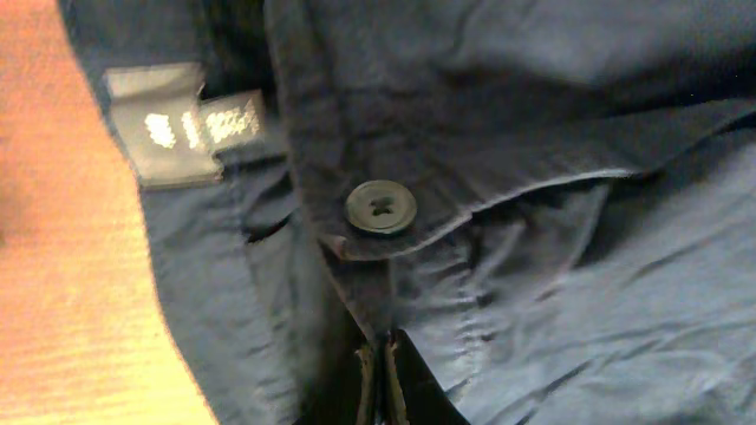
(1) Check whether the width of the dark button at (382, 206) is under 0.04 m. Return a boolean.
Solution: True
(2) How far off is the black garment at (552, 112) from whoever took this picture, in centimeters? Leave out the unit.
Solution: 16.0
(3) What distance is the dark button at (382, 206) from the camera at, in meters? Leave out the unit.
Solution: 0.150
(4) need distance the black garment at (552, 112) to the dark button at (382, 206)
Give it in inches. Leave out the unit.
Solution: 3.2
